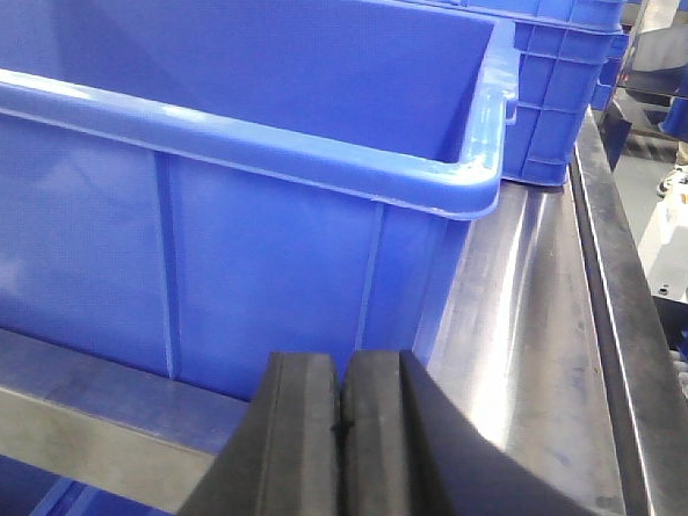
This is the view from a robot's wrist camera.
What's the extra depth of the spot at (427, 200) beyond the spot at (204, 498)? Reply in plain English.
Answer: From the camera, the spot at (427, 200) is more distant than the spot at (204, 498) by 0.137 m.
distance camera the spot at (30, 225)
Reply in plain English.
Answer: The camera is separated from the spot at (30, 225) by 0.290 m.
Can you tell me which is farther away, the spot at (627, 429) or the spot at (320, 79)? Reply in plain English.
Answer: Between the spot at (627, 429) and the spot at (320, 79), the more distant from the lens is the spot at (320, 79).
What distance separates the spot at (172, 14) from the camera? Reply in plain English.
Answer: The distance between the lens and the spot at (172, 14) is 0.548 m.
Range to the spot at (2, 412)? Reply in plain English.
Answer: The distance between the lens and the spot at (2, 412) is 0.304 m.
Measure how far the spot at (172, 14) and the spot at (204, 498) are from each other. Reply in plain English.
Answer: The distance separating the spot at (172, 14) and the spot at (204, 498) is roughly 0.563 m.
